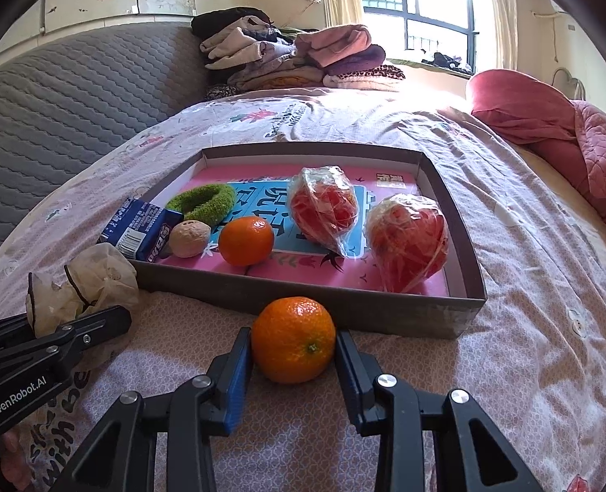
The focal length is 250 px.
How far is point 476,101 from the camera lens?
1.768ft

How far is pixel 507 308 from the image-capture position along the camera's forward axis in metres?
0.13

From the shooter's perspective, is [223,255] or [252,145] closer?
[223,255]

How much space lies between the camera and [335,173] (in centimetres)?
17.0

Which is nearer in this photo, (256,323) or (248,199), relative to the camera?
(256,323)

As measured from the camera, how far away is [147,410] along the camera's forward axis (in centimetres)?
5.6

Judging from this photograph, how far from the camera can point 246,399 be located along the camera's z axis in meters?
0.10

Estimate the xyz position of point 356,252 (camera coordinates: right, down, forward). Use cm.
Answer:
(3.9, 0.4, 17.8)

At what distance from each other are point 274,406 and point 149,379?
74 millimetres

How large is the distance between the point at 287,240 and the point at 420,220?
0.340ft

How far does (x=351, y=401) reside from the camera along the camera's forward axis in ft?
0.24

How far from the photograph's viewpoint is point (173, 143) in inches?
17.57

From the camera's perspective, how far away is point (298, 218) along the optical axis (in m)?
0.16

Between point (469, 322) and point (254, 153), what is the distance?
30.5 centimetres

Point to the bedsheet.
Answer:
[521,237]

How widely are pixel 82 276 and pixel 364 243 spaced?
7.82 inches

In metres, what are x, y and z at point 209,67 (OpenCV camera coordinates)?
(-0.457, -0.922, 0.965)

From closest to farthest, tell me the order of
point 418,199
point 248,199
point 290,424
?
1. point 290,424
2. point 418,199
3. point 248,199
